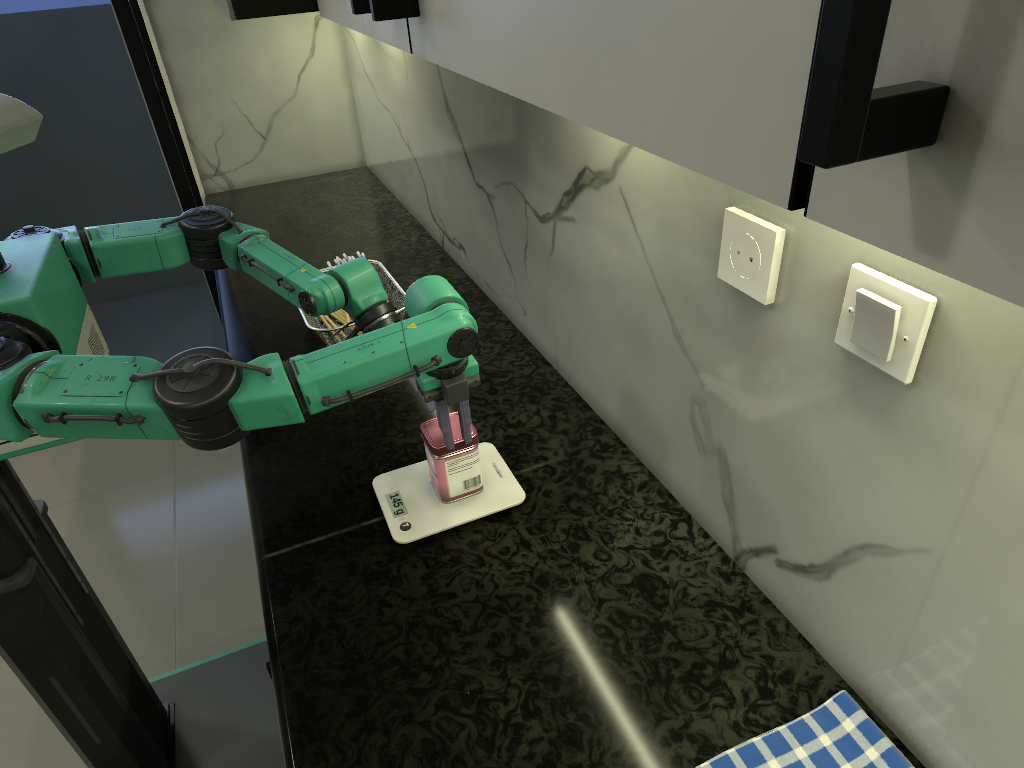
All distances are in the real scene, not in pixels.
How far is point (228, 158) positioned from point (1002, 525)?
2682 millimetres

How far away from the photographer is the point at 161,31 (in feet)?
7.58

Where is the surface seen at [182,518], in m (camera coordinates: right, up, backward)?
(-1.147, -0.468, -2.377)

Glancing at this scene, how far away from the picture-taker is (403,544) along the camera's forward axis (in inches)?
41.16

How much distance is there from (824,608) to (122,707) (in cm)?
120.9

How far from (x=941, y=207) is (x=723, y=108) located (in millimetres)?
88

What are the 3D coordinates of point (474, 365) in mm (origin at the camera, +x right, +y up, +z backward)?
(-50, 25, -919)

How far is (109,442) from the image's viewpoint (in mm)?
2778

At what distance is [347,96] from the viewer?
2640 millimetres

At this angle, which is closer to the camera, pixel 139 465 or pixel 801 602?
pixel 801 602

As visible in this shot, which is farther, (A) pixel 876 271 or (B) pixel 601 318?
(B) pixel 601 318

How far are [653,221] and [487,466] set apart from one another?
48.6cm

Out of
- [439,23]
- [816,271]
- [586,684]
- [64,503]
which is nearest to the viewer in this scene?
[439,23]

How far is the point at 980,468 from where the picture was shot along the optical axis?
0.57m

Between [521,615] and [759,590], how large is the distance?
32.7 cm

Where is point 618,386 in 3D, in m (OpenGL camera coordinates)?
(0.183, -0.004, -1.173)

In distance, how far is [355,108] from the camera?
2.67 metres

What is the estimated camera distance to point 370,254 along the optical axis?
6.603 ft

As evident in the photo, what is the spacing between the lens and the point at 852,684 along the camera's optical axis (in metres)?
0.81

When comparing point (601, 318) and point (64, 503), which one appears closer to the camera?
point (601, 318)

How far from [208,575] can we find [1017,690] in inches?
83.39

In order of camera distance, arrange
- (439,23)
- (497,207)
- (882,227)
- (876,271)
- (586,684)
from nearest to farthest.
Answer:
1. (882,227)
2. (439,23)
3. (876,271)
4. (586,684)
5. (497,207)

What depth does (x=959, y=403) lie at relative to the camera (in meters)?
0.57
